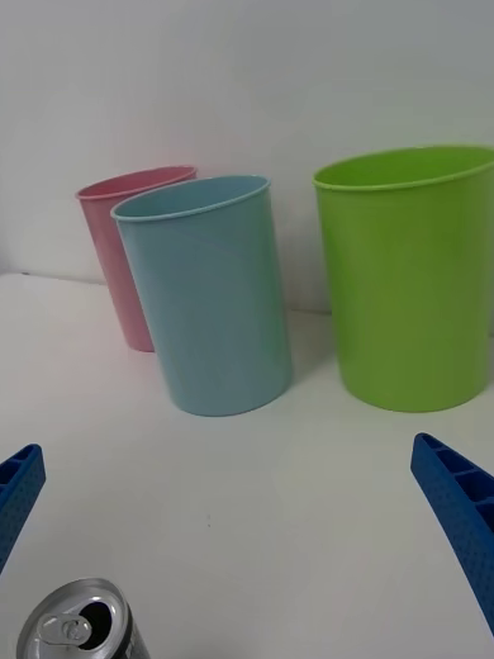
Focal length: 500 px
### I want the one farther from the camera, the can located at (84, 650) or the spot at (327, 540).
1: the spot at (327, 540)
2: the can located at (84, 650)
1

### Please tell me the depth of the spot at (179, 316) as seen from the camera.
1: 48 cm
2: 128 cm
3: 78 cm
1

### What depth does the camera see the spot at (9, 383) at?
1: 140 cm
2: 67 cm
2

### How far is the spot at (383, 295) from where the picture was taken?
1: 44 cm
2: 63 cm
3: 132 cm
4: 92 cm
1

### How far into the scene is the spot at (451, 189), counting from the camera?
1: 39 cm
2: 63 cm
1

